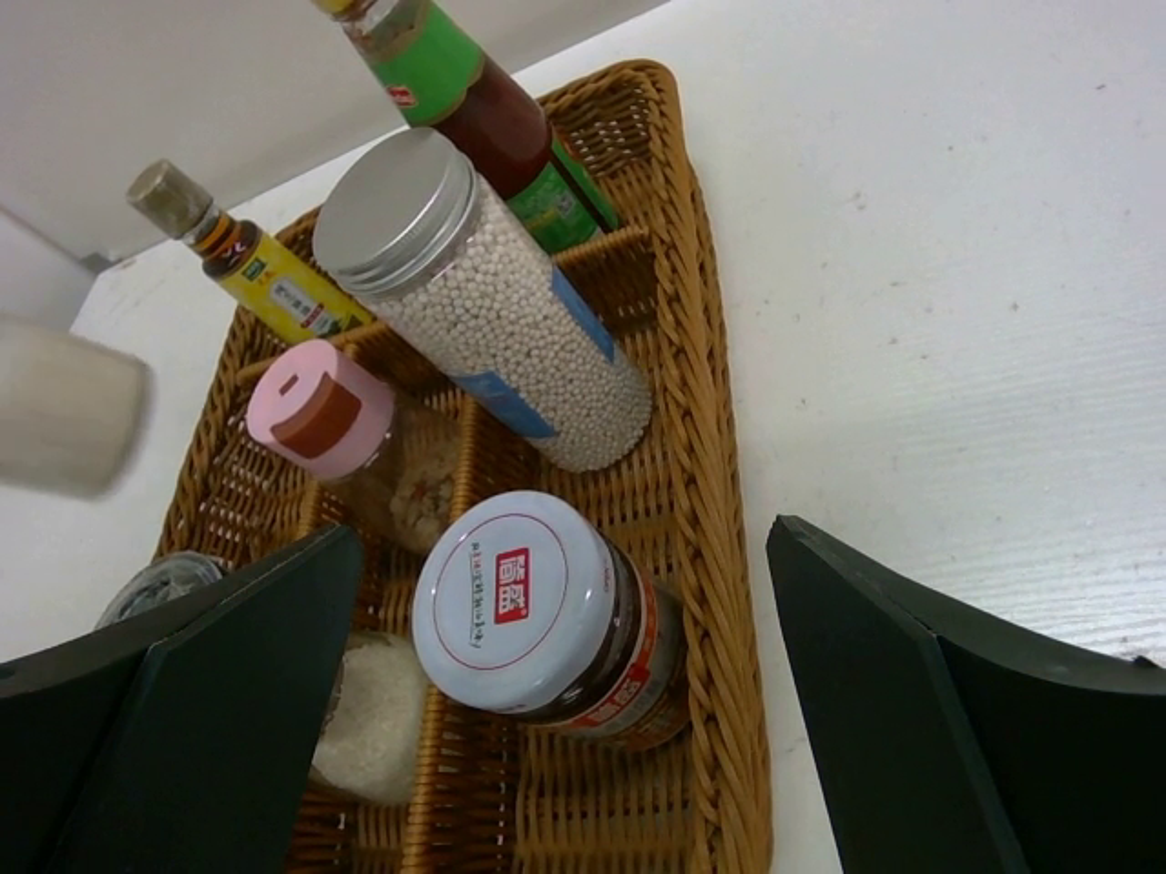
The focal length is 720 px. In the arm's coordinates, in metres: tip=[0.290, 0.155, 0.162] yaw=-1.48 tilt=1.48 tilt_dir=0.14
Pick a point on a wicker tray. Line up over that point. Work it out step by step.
Wicker tray: at (507, 800)
Going straight down, the gripper lands at: (705, 647)
Error right in the picture: about -0.099 m
Error up in the picture: about -0.028 m
Picture right, in the arm's axes = (cos(yaw), sin(yaw)) = (cos(-1.48), sin(-1.48)) = (0.091, -0.996)
Picture up, in the arm's axes = (-sin(yaw), cos(yaw)) = (0.996, 0.091)
Move = error right * picture right + error up * picture up = -0.099 * (0.091, -0.996) + (-0.028) * (0.996, 0.091) = (-0.037, 0.096) m
Goal = tip + move = (0.290, 0.155) + (-0.037, 0.096) = (0.253, 0.251) m
Length of the move = sqrt((-0.037)^2 + 0.096^2) = 0.103 m
Lined up to begin with (within 0.02 m)? 0.103 >= 0.02, so no
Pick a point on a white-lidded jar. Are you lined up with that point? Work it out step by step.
White-lidded jar: at (540, 627)
Going straight down, the gripper lands at: (705, 647)
Error right in the picture: about -0.029 m
Error up in the picture: about -0.002 m
Picture right, in the arm's axes = (cos(yaw), sin(yaw)) = (cos(-1.48), sin(-1.48)) = (0.091, -0.996)
Picture up, in the arm's axes = (-sin(yaw), cos(yaw)) = (0.996, 0.091)
Move = error right * picture right + error up * picture up = -0.029 * (0.091, -0.996) + (-0.002) * (0.996, 0.091) = (-0.005, 0.029) m
Goal = tip + move = (0.290, 0.155) + (-0.005, 0.029) = (0.285, 0.184) m
Length of the move = sqrt((-0.005)^2 + 0.029^2) = 0.029 m
Lined up (within 0.02 m)? 0.029 >= 0.02, so no
